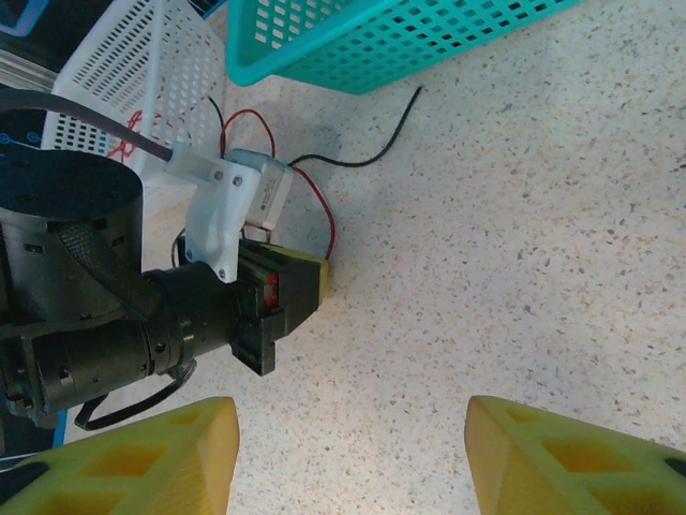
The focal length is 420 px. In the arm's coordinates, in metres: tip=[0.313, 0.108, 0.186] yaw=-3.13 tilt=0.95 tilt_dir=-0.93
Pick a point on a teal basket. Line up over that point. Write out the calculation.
Teal basket: at (344, 45)
Going straight down, the gripper lands at: (557, 389)
Error right in the picture ≈ -0.077 m
Error up in the picture ≈ 0.208 m
Picture right, in the arm's axes = (cos(yaw), sin(yaw)) = (cos(-3.13), sin(-3.13)) = (-1.000, -0.012)
Picture up, in the arm's axes = (-sin(yaw), cos(yaw)) = (0.012, -1.000)
Move = error right · picture right + error up · picture up = -0.077 · (-1.000, -0.012) + 0.208 · (0.012, -1.000) = (0.079, -0.207) m
Goal = tip + move = (0.313, 0.108) + (0.079, -0.207) = (0.392, -0.099) m
Length of the move = √(0.079² + (-0.207)²) = 0.222 m
Lined up already (within 0.02 m)? 0.222 ≥ 0.02, so no
